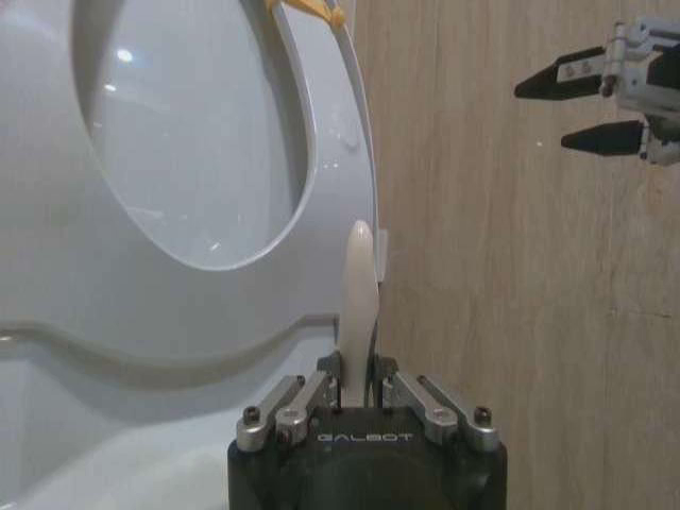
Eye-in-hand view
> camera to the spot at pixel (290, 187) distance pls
Measured from the camera, the spot at pixel (290, 187) is 39.7 cm away.
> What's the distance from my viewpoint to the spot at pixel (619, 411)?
The camera sees the spot at pixel (619, 411) at a depth of 47.6 cm.
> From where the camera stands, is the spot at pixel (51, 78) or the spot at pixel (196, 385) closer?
Of the spot at pixel (196, 385) and the spot at pixel (51, 78), the one nearer the lens is the spot at pixel (51, 78).
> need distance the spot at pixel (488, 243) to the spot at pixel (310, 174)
From the spot at pixel (488, 243) to the spot at pixel (310, 174) it is 39.9 cm.
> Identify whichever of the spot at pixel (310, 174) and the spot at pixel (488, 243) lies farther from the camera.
As for the spot at pixel (310, 174) and the spot at pixel (488, 243), the farther away is the spot at pixel (488, 243).
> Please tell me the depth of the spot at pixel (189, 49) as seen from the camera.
Seen from the camera, the spot at pixel (189, 49) lies at a depth of 36.0 cm.
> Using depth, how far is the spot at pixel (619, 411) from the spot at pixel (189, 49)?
The distance from the spot at pixel (619, 411) to the spot at pixel (189, 49) is 64.7 cm.
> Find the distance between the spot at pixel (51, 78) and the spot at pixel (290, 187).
The spot at pixel (51, 78) and the spot at pixel (290, 187) are 21.8 cm apart.
